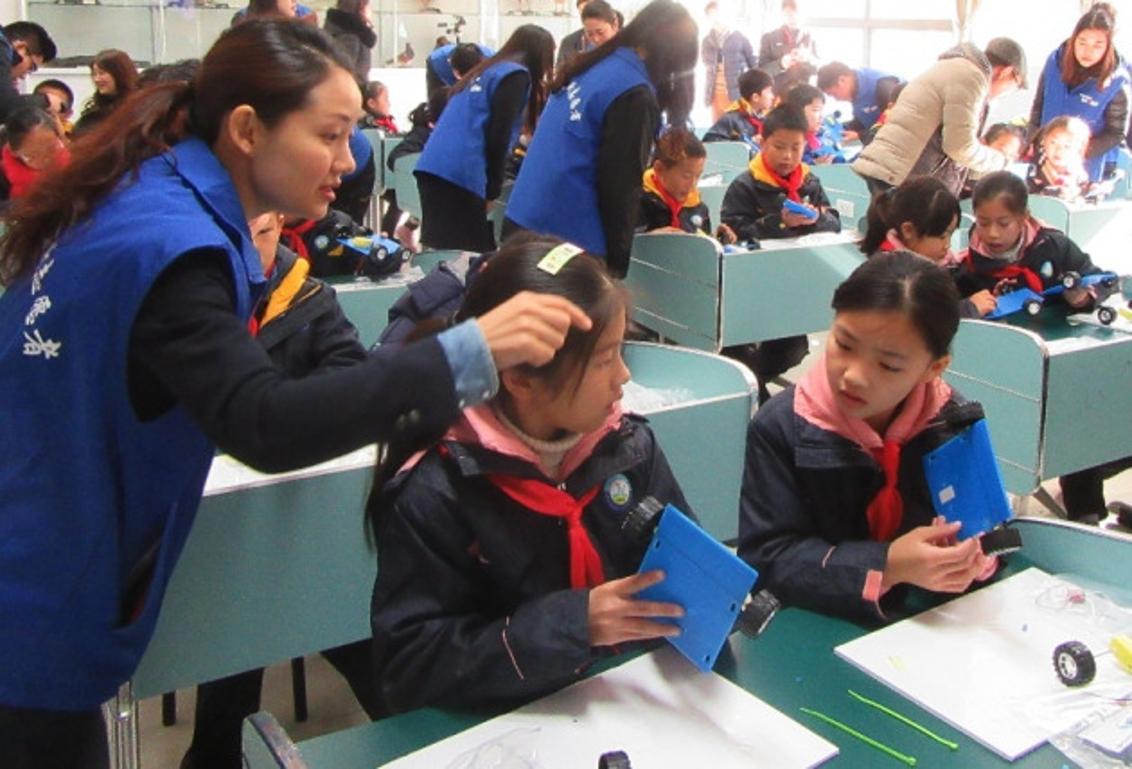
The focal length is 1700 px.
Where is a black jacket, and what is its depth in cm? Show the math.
Location: (496, 574)
Opposite edges: (378, 681), (651, 430)
Size in pixels = √((651 - 378)² + (681 - 430)²) = 371 px
Physical size ≈ 43.0 cm
Depth = focal length · physical size / size in pixels = 1700 · 43.0 / 371 = 197.0 cm
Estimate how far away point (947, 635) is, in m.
2.05
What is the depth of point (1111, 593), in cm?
217.3
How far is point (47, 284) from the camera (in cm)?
180.7
